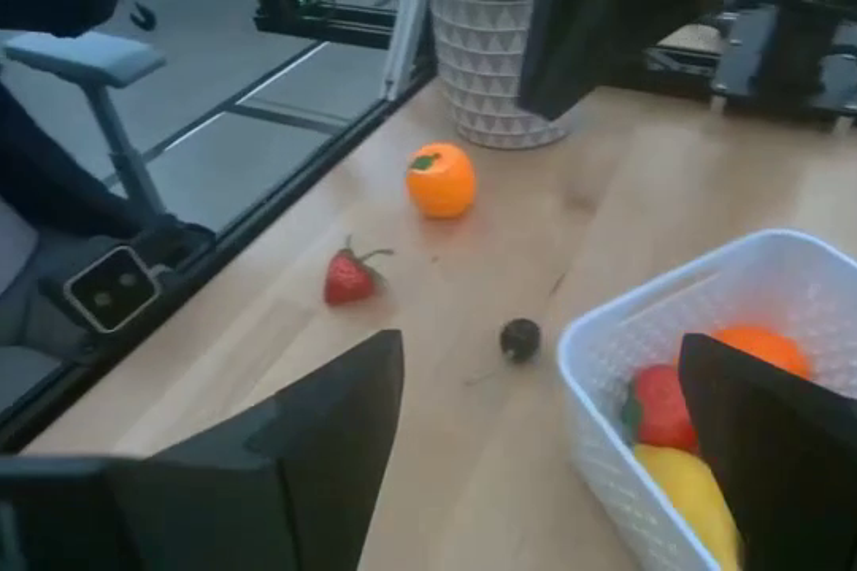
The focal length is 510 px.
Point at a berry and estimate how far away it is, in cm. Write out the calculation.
Position in the image: (522, 337)
Edge pixels: (519, 318), (519, 364)
Size in the image = 364 - 318 = 46 px
True size ≈ 2.8 cm
Depth = focal length * true size / size in the image = 510 * 2.8 / 46 = 31.0 cm
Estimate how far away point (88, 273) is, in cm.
30.2
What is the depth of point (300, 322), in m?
0.338
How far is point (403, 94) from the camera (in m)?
0.547
